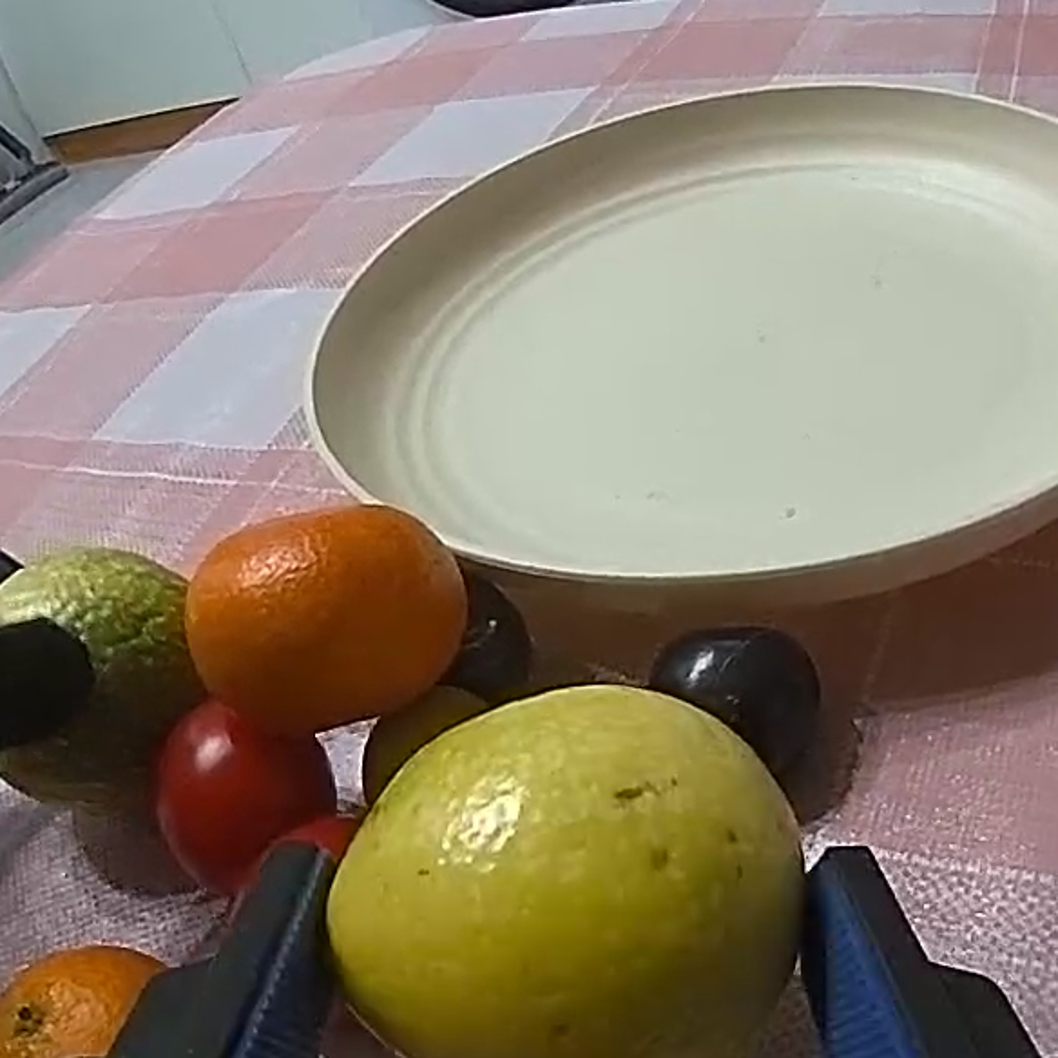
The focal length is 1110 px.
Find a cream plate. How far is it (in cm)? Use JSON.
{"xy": [805, 345], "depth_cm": 23.4}
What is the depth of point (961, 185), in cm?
25.8
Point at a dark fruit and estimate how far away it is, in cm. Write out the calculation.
Pixel: (754, 680)
Edge pixels: (684, 636), (814, 729)
Apparent size = √((814 − 684)² + (729 − 636)²) = 160 px
Physical size ≈ 2.3 cm
Distance from the camera = focal length × physical size ÷ apparent size = 1110 × 2.3 ÷ 160 = 16.0 cm
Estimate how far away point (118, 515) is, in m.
0.262
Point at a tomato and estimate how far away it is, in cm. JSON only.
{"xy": [230, 787], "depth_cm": 15.5}
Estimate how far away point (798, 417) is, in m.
0.218
